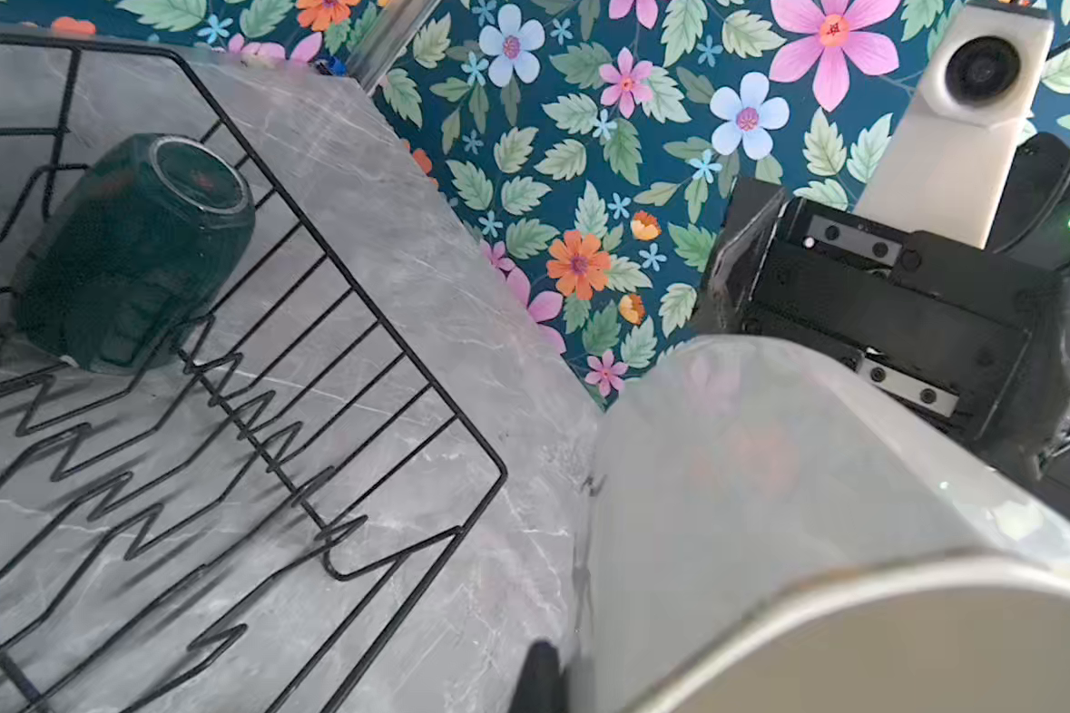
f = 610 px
Q1. Measure longest side of the dark green mug seen at (132, 259). No need to be exact.
A1. 13 cm

Q2. Give the depth of the dark green mug seen at (132, 259) relative to the camera. No need to be exact.
A2. 30 cm

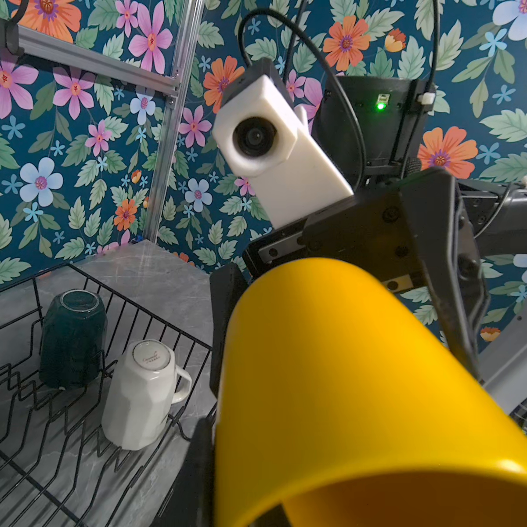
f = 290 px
Q3. Measure longest side of the green mug seen at (72, 336). No need to be exact.
A3. 13 cm

Q4. Give the depth of the corner post seen at (169, 149) relative to the camera. No need to be exact.
A4. 83 cm

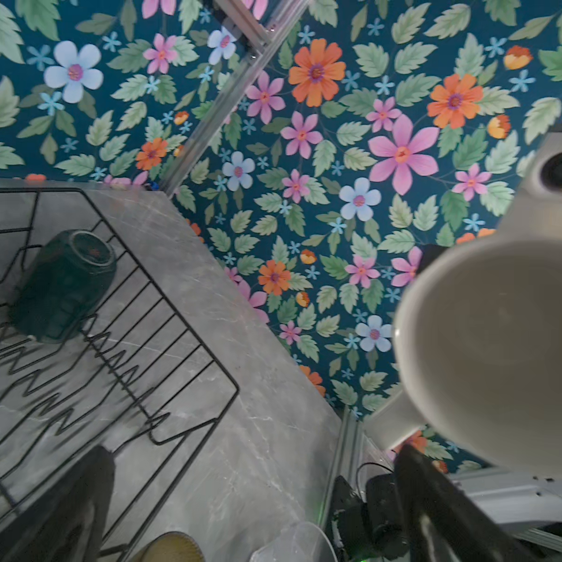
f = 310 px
Q5. Give the depth of the dark green mug seen at (62, 287) relative to the camera. No need to be exact.
A5. 32 cm

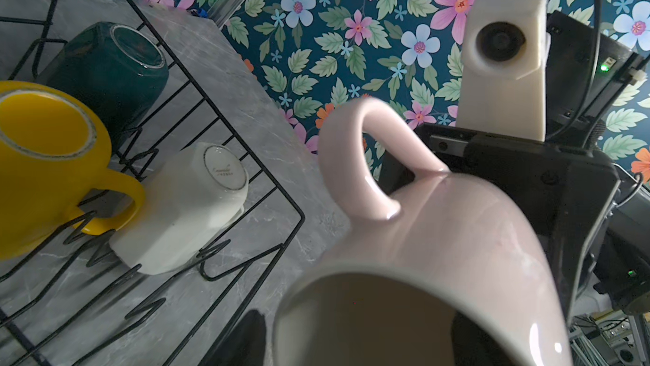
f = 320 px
Q6. Give the depth of the dark green mug seen at (109, 70) relative to the camera. No need to be exact.
A6. 26 cm

